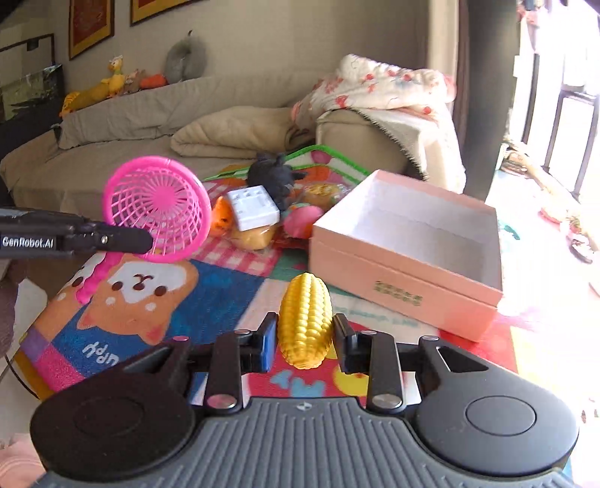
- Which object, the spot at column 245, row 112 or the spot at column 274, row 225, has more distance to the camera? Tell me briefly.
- My answer is the spot at column 245, row 112.
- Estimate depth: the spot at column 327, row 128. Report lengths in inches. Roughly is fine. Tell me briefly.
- Around 20 in.
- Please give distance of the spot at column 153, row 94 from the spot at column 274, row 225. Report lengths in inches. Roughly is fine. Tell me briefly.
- That's roughly 56 in.
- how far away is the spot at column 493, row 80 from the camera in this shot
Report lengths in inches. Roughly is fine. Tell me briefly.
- The depth is 27 in.
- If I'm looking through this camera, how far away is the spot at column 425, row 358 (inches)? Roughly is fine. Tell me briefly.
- It's about 3 in away.
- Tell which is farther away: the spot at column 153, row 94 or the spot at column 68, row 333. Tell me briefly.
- The spot at column 153, row 94, I'd say.
